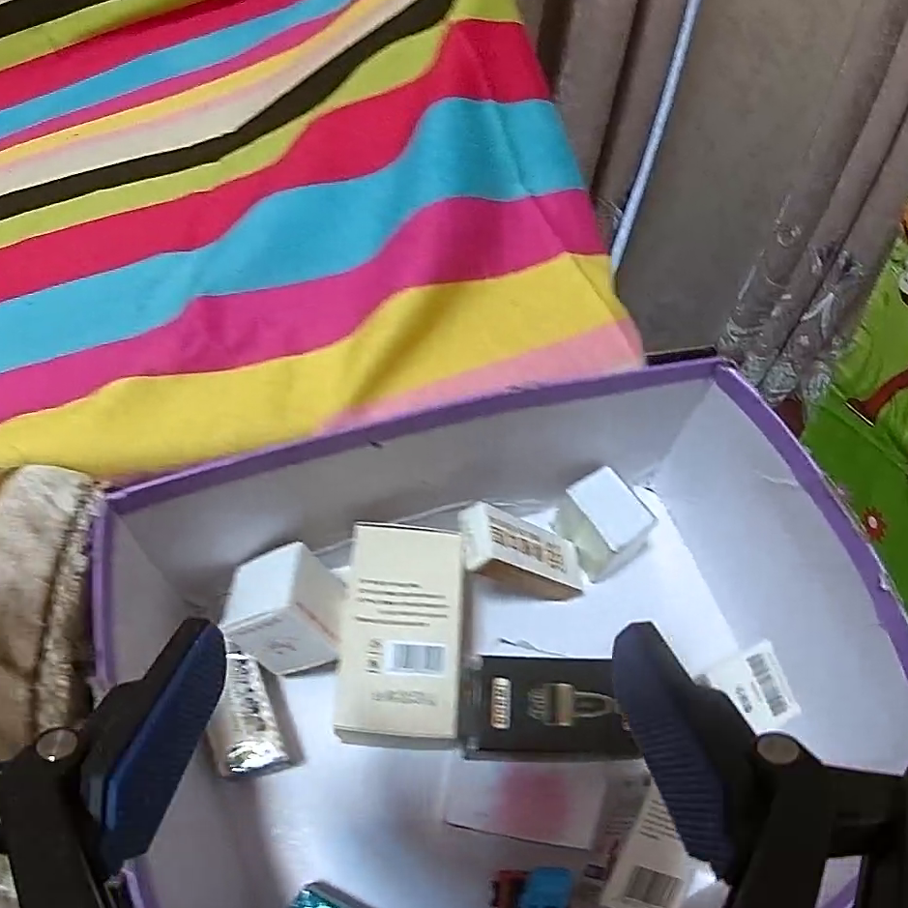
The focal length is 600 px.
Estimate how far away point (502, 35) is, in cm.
29.5
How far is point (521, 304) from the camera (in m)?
0.28
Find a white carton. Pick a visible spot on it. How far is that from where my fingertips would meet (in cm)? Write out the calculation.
Where the fingertips would meet: at (425, 627), depth ≈ 12.9 cm
White carton: at (284, 597), depth ≈ 24.1 cm
Forward = object depth - fingertip depth = 24.1 - 12.9 = 11.2 cm
Right of the fingertips ≈ -5.8 cm
Down from the fingertips ≈ 2.0 cm
Total distance = √(forward² + right² + down²) = √(11.2² + (-5.8)² + 2.0²) = 12.8 cm
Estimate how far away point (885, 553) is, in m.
0.43
